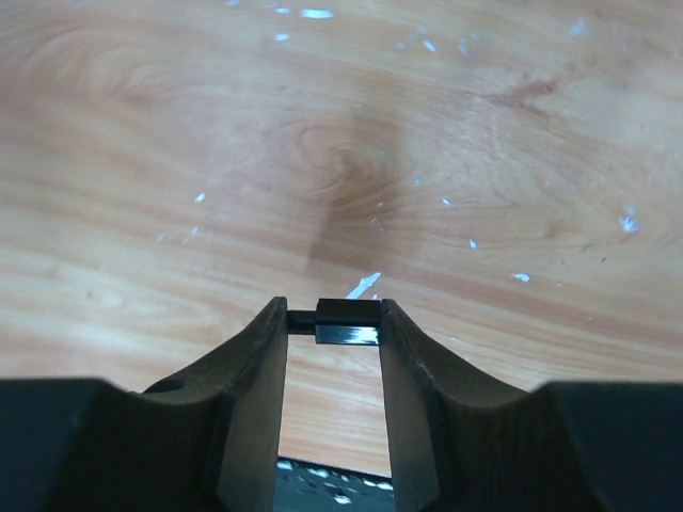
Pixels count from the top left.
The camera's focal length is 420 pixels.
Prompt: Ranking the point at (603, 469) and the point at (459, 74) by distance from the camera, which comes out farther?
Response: The point at (459, 74), by depth.

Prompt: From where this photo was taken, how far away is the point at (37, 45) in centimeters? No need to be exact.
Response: Maybe 14 centimetres.

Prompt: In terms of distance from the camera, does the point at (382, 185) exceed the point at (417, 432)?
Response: yes

